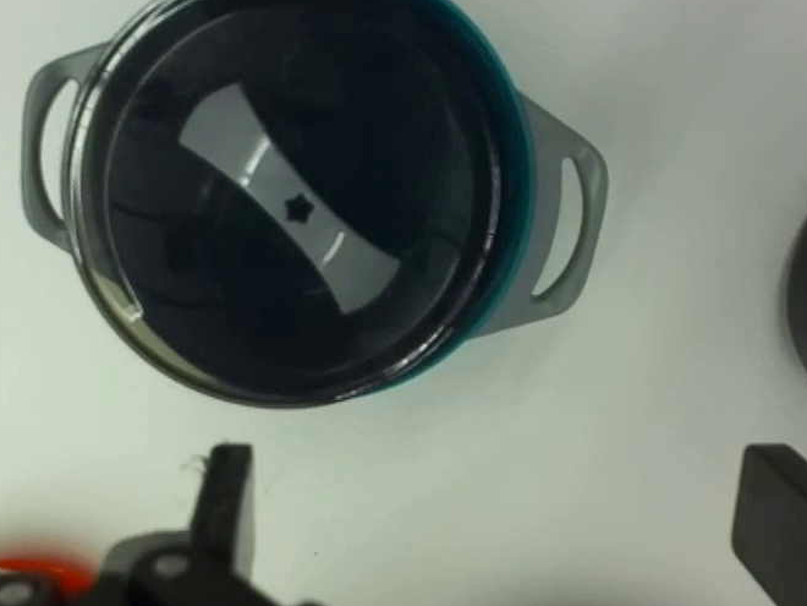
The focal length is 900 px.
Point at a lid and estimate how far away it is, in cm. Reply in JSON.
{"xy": [290, 189], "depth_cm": 21.1}
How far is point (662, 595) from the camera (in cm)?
35.6
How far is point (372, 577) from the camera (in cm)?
35.8
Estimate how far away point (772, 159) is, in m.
0.30
